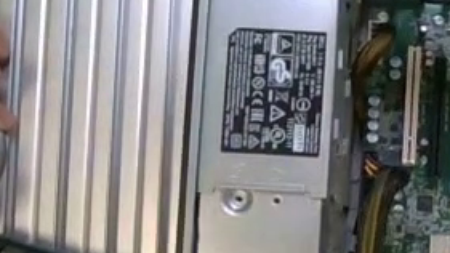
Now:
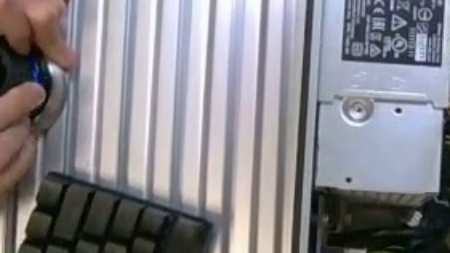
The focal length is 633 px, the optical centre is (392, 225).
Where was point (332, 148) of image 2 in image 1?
[211, 238]
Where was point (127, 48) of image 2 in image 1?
[64, 111]
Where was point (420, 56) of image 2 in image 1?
[298, 147]
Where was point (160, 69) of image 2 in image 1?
[96, 131]
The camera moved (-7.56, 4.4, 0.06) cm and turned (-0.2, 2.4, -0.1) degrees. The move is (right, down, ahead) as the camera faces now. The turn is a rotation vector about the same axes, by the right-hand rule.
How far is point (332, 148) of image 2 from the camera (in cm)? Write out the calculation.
Same point in image 1: (211, 238)
Lens distortion: small
Without the rotation = (211, 238) rotated by (0.2, -2.4, 0.1) degrees = (182, 236)
Disparity in x = 182 - 332 = -150 px
Pixels from centre = 182 - 392 = -210 px
Depth = (focal length * move right - pixels from centre * move ahead) / disparity = (633 * (-7.56) - (-210) * 0.06) / (-150) = (-4785.48 - (-12.6)) / (-150) = -4772.88 / (-150) = 31.8 cm
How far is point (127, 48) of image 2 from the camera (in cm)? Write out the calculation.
Same point in image 1: (64, 111)
Lens distortion: small
Without the rotation = (64, 111) rotated by (0.2, -2.4, 0.1) degrees = (30, 105)
Disparity in x = 30 - 127 = -97 px
Pixels from centre = 30 - 392 = -362 px
Depth = (focal length * move right - pixels from centre * move ahead) / disparity = (633 * (-7.56) - (-362) * 0.06) / (-97) = (-4785.48 - (-21.72)) / (-97) = -4763.76 / (-97) = 49.1 cm
